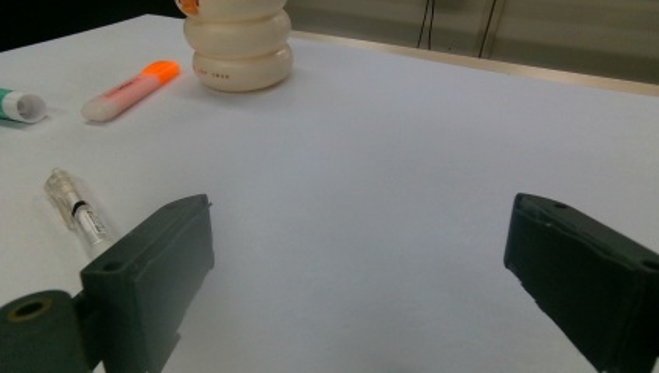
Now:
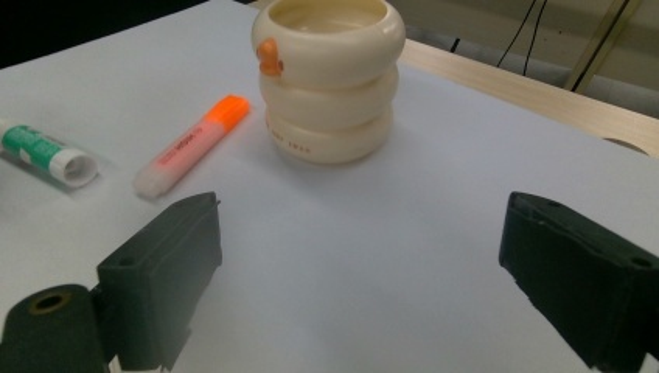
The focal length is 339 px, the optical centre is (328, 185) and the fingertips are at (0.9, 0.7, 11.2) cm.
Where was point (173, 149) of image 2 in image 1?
[115, 90]
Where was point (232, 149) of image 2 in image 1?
[167, 92]
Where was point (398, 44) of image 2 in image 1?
out of view
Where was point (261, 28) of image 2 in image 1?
out of view
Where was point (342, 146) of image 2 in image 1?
[254, 72]
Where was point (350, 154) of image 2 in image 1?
[261, 80]
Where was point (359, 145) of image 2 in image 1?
[267, 70]
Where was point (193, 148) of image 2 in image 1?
[133, 89]
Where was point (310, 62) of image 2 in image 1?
out of view
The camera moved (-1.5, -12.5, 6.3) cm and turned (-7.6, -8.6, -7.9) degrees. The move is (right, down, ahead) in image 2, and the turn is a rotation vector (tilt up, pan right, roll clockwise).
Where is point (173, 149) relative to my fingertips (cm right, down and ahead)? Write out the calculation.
In image 1: (115, 90)
Lens distortion: small
Corrected for the turn = (115, 90) rotated by (7.6, 8.6, 7.9) degrees = (189, 24)
Parallax in y = 24 - 149 = -125 px
Pixels from centre = 24 - 185 = -161 px
Depth = (focal length · move down - pixels from centre · move ahead) / parallax = (339 · (-12.5) - (-161) · 6.3) / (-125) = (-4237.5 - (-1014.3)) / (-125) = -3223.2 / (-125) = 25.8 cm
Right of the camera = (x - centre x) · depth / focal length = (173 - 328) · 25.8 / 339 = -11.8 cm
Down from the camera = (y - centre y) · depth / focal length = (149 - 185) · 25.8 / 339 = -2.7 cm
From the fingertips = (right, down, depth) - fingertips = (-11.8, -2.7, 25.8) - (0.9, 0.7, 11.2) = (-12.7, -3.4, 14.6) cm
Is that point where the fingertips would close? no
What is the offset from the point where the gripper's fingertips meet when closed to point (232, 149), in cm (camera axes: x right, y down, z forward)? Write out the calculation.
In image 1: (167, 92)
Lens distortion: small
Corrected for the turn = (167, 92) rotated by (7.6, 8.6, 7.9) degrees = (236, 30)
Parallax in y = 30 - 149 = -119 px
Pixels from centre = 30 - 185 = -155 px
Depth = (focal length · move down - pixels from centre · move ahead) / parallax = (339 · (-12.5) - (-155) · 6.3) / (-119) = (-4237.5 - (-976.5)) / (-119) = -3261 / (-119) = 27.4 cm
Right of the camera = (x - centre x) · depth / focal length = (232 - 328) · 27.4 / 339 = -7.8 cm
Down from the camera = (y - centre y) · depth / focal length = (149 - 185) · 27.4 / 339 = -2.9 cm
From the fingertips = (right, down, depth) - fingertips = (-7.8, -2.9, 27.4) - (0.9, 0.7, 11.2) = (-8.7, -3.6, 16.2) cm
Is that point where the fingertips would close? no
